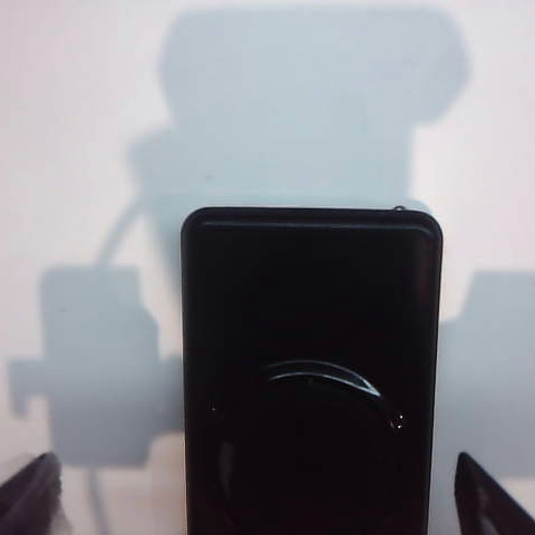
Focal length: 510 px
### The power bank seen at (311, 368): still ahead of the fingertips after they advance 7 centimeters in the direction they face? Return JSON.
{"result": false}

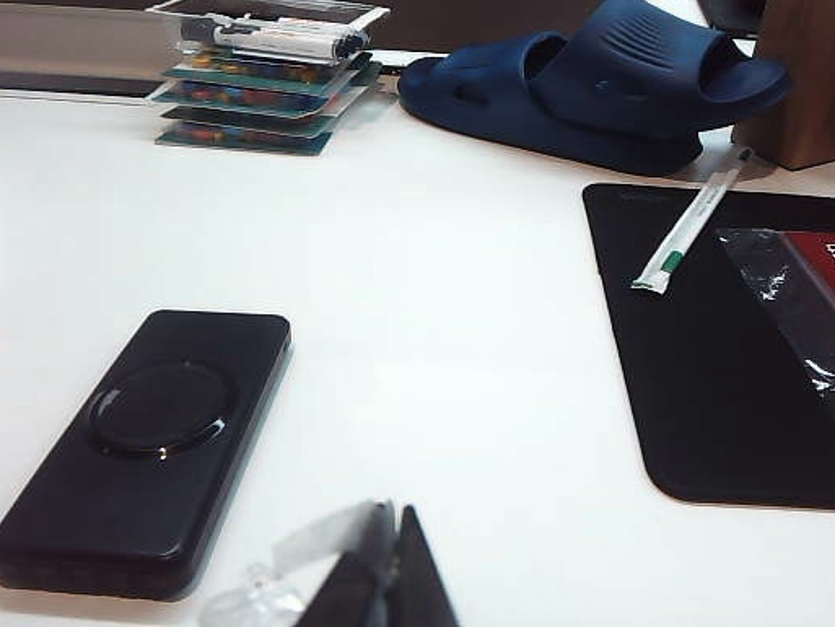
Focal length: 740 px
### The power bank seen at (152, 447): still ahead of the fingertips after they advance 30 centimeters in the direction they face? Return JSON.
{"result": false}

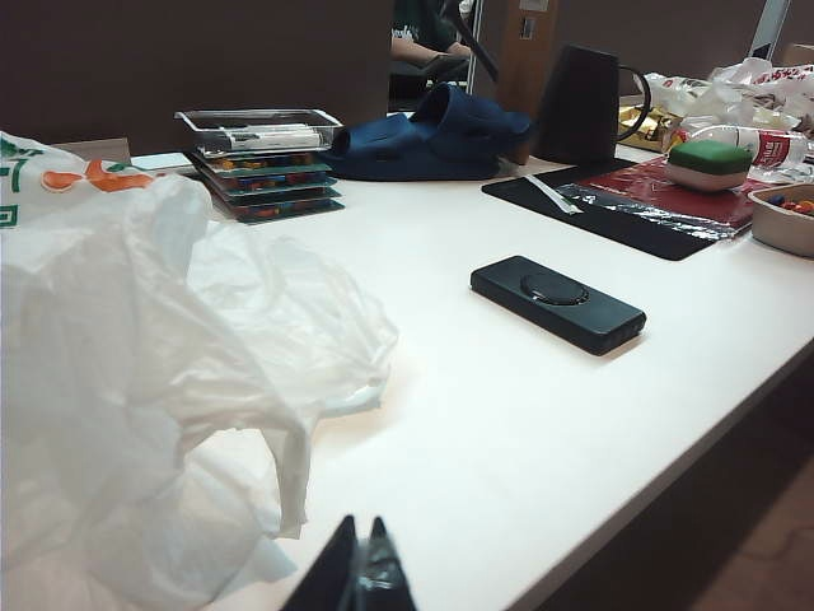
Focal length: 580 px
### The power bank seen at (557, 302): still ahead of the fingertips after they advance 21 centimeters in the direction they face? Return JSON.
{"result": true}

